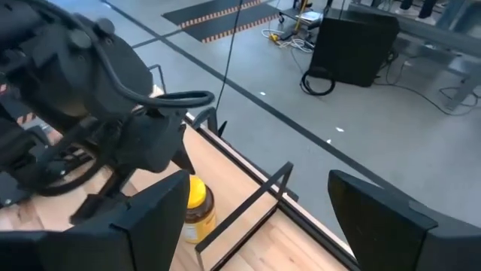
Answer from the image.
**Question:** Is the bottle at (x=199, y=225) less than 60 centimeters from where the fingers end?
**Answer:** yep

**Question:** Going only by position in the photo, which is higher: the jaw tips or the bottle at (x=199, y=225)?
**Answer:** the jaw tips

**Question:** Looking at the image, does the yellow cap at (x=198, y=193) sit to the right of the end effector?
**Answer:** nope

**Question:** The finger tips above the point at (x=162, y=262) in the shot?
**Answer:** yep

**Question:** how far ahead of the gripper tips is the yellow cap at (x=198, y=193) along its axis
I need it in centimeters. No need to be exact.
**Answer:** 22

